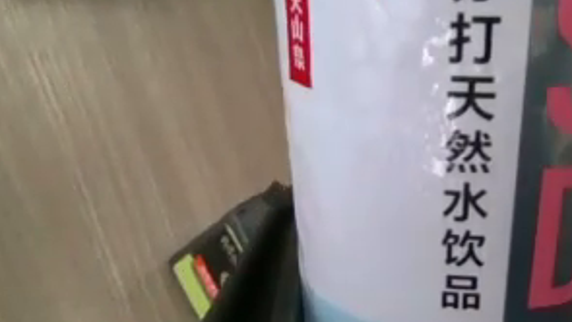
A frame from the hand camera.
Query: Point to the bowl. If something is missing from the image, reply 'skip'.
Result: skip
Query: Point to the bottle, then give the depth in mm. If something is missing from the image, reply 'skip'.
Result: 481,196, 71 millimetres
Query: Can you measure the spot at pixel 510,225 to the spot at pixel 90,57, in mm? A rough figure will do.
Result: approximately 368 millimetres
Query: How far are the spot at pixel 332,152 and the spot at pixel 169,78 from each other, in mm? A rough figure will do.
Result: approximately 355 millimetres
